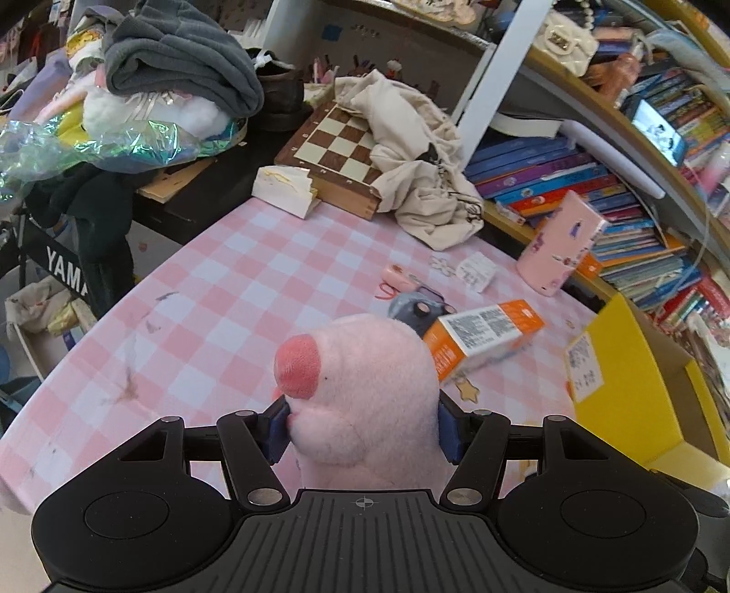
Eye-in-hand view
How far does the surface at (516, 134) lie from the point of view of this shot? About 457 millimeters.
How far does the surface at (548, 260) lie from the point of view of this shot? About 463 millimeters.
How far does the surface at (244, 154) lie from the point of view of this shot? About 377 millimeters.
